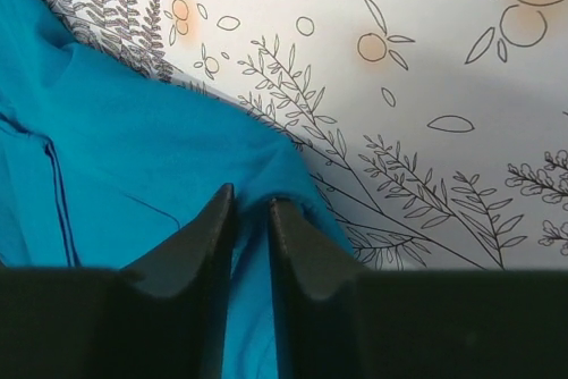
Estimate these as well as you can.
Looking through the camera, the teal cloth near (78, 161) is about 239 mm away.
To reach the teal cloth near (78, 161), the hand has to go left.
